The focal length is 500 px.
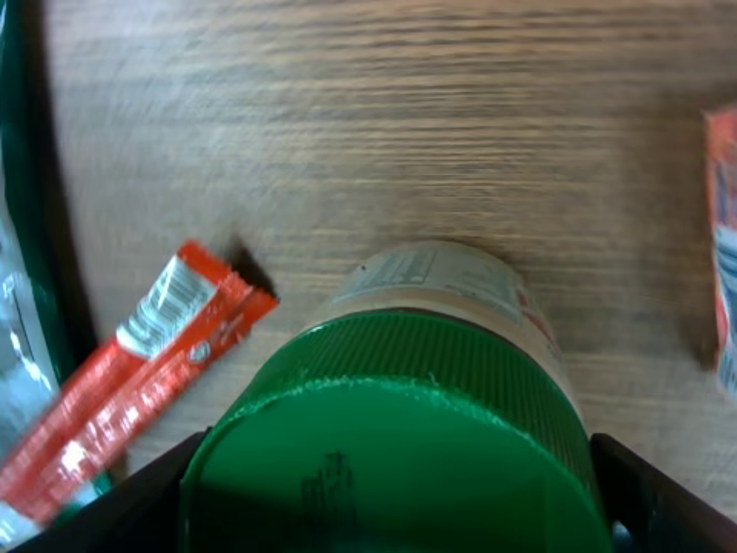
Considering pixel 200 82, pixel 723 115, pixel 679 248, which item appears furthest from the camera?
pixel 200 82

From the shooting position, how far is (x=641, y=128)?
12.0 cm

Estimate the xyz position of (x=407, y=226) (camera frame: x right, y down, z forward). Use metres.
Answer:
(0.011, -0.014, 0.142)

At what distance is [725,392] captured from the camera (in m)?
0.133

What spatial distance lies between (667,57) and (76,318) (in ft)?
0.655

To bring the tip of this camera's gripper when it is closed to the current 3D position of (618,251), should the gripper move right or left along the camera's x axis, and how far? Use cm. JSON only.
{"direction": "right", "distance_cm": 6.1}

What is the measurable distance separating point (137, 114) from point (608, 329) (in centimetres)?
15.3

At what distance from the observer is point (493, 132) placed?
130mm

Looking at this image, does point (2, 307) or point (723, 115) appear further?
point (2, 307)

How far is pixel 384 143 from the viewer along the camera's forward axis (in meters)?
0.138

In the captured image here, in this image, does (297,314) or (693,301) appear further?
(297,314)

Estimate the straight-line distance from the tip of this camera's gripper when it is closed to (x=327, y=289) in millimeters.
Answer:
69

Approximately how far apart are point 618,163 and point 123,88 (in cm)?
14.3

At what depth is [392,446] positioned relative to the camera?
0.221 feet

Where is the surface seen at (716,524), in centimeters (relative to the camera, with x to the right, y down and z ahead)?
(4.3, 3.1, 5.9)

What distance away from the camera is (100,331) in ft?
0.593

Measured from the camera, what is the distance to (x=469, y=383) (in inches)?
2.61

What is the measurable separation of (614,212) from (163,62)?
0.134 metres

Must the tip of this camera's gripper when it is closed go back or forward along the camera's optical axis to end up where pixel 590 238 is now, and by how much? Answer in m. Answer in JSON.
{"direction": "forward", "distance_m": 0.036}

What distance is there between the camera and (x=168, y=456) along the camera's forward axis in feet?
0.269

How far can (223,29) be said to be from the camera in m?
0.141

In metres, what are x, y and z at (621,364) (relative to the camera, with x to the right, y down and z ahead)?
(0.072, 0.025, 0.138)

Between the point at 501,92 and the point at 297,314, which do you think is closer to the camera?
the point at 501,92

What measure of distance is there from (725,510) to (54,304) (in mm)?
222

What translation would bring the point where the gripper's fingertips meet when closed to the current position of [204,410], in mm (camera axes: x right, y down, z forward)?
(-63, 13, 85)

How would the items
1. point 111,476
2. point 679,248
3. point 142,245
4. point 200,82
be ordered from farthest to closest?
point 111,476 > point 142,245 > point 200,82 > point 679,248

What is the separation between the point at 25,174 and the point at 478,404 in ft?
0.533
